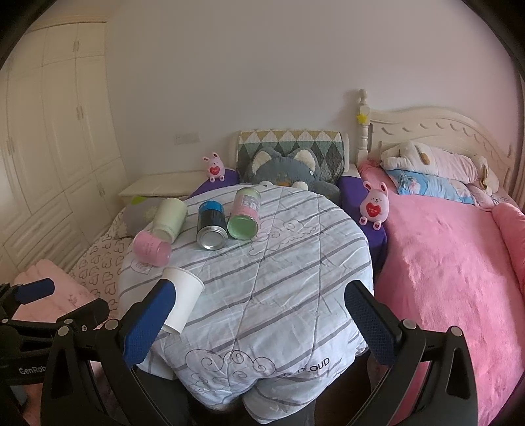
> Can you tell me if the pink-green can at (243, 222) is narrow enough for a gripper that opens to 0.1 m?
yes
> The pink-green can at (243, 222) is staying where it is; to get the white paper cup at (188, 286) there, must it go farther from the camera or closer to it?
farther
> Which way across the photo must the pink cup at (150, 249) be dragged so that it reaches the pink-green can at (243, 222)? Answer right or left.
right
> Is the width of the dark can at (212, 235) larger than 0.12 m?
no
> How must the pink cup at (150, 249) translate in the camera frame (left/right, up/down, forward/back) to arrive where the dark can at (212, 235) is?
0.12 m right, 0.03 m up, 0.04 m forward
